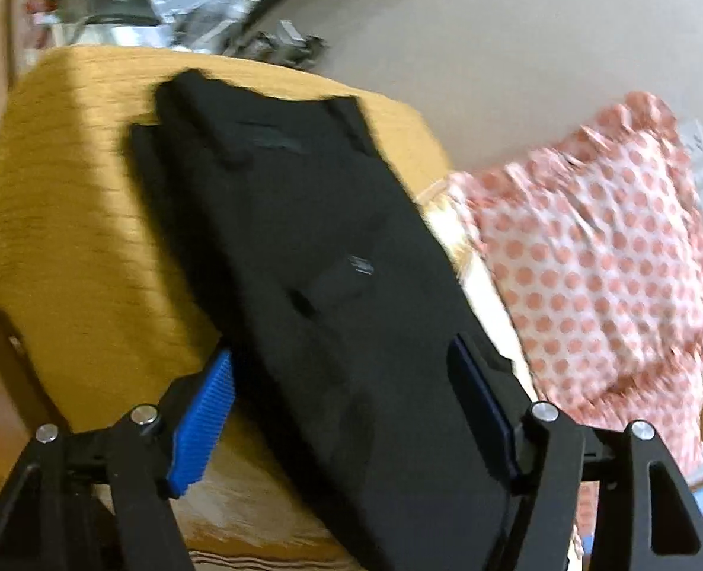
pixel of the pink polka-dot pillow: (604,255)
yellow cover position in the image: (70,195)
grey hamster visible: false
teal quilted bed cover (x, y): not found
